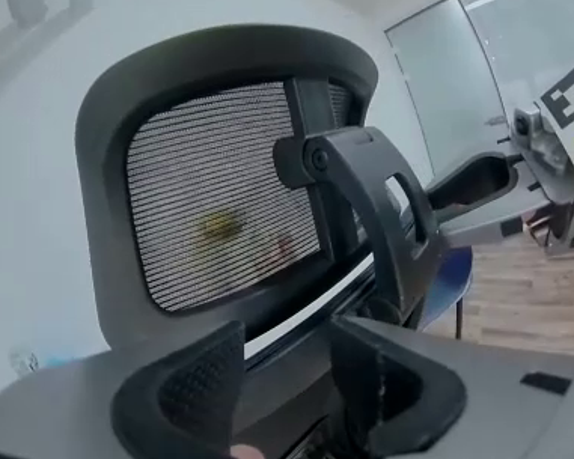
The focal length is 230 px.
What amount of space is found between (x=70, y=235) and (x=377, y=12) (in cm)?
305.1

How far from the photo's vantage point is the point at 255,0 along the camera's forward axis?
2.906 ft

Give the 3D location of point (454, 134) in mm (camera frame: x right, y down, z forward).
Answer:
(1773, -951, 1958)

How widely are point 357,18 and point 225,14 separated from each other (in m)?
1.548

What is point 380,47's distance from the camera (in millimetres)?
1730

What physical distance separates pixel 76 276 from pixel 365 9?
2.989 m

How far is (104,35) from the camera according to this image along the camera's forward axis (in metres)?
0.477

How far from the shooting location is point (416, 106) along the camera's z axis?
2.066m

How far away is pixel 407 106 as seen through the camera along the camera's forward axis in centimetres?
194.1

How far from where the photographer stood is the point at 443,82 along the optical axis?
176.7 centimetres

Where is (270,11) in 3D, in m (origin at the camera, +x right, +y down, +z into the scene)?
(-0.086, -1.235, 0.948)

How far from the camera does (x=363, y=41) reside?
1.546 meters

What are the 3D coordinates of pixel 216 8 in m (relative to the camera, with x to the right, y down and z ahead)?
(-0.330, -1.031, 0.745)

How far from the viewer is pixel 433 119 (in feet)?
6.641

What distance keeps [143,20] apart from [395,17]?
2.552 m

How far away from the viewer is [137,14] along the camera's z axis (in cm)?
53.7

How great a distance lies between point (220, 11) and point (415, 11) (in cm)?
219.8
